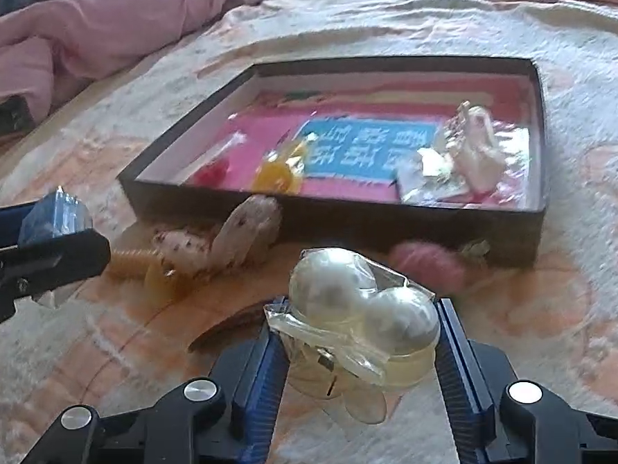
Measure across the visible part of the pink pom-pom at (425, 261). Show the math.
Real span ≈ 3.8 cm
Opposite edges: (396, 245), (465, 283)
Apparent span = √((465 − 396)² + (283 − 245)²) = 79 px
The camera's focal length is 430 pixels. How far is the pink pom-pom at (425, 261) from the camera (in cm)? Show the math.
Depth = focal length × real span ÷ apparent span = 430 × 3.8 ÷ 79 = 20.7 cm
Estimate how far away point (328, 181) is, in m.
0.307
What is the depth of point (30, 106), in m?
0.619
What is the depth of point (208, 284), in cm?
24.1
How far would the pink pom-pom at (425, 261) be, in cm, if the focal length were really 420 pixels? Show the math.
Depth = focal length × real span ÷ apparent span = 420 × 3.8 ÷ 79 = 20.2 cm
